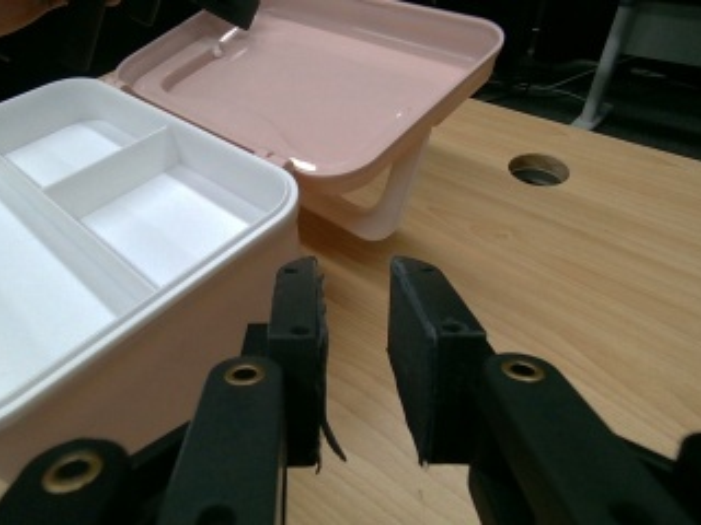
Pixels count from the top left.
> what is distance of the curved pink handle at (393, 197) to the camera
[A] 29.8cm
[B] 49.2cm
[A]
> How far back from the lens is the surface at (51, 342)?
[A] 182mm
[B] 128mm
[A]
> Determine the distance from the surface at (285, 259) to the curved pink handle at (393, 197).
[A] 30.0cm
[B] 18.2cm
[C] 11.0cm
[C]
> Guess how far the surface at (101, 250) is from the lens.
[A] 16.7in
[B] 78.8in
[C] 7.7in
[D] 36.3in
[C]
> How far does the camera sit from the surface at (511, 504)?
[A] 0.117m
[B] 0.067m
[B]
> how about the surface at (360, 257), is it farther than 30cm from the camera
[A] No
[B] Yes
[B]
